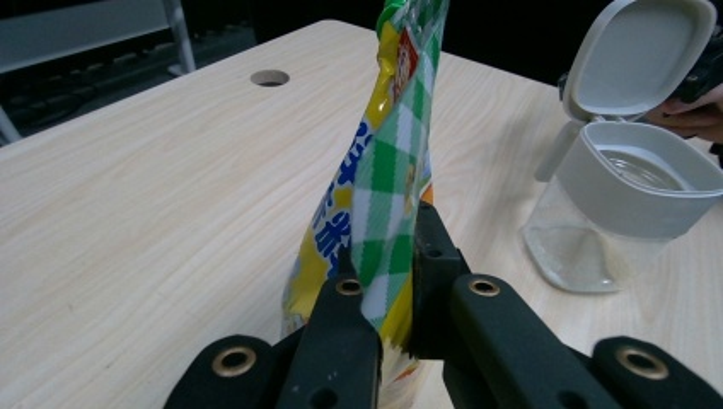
The z-distance from the camera to the spot at pixel <248, 19> is 246.8 centimetres.
Between the spot at pixel <561, 266> and the spot at pixel <413, 293>, the one that lies farther from the camera is the spot at pixel <561, 266>.
The distance from the camera to the spot at pixel <312, 186> is 33.6 centimetres.
Straight-line distance, the spot at pixel <413, 293> to the spot at pixel <248, 19>: 280.9 centimetres.
